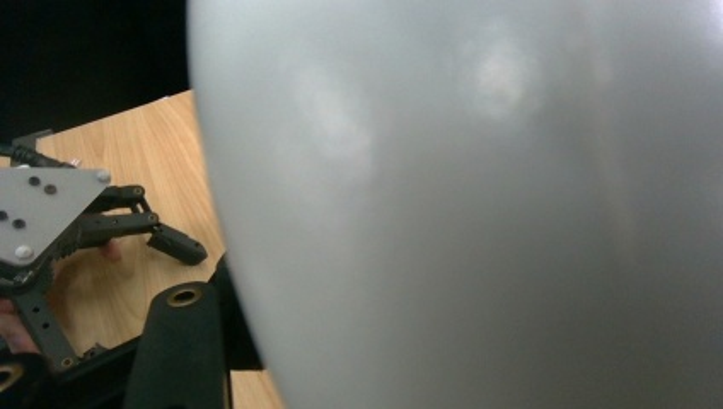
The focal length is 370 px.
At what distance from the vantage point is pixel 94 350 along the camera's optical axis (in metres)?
0.21

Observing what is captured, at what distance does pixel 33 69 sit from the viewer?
0.96 meters

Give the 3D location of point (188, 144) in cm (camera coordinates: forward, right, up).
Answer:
(38.2, -17.8, 6.2)

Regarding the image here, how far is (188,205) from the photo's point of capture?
33.2cm

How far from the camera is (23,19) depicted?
35.15 inches

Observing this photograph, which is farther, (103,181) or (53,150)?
(53,150)

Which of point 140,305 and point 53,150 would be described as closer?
point 140,305

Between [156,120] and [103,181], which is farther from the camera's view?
[156,120]

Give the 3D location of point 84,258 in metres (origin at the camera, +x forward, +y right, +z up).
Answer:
(0.294, -0.221, -0.043)

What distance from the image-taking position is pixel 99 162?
1.202ft

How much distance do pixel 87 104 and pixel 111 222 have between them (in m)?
1.09

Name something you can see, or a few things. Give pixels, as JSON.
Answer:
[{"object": "pale bottle wall", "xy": [476, 205]}]

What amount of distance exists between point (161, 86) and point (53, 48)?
26.1cm

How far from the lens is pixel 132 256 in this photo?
0.976 ft

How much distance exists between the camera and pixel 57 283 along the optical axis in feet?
0.92

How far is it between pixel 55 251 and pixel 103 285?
3.20 inches

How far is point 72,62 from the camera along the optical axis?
0.99 m

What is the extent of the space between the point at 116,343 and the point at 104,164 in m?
0.19
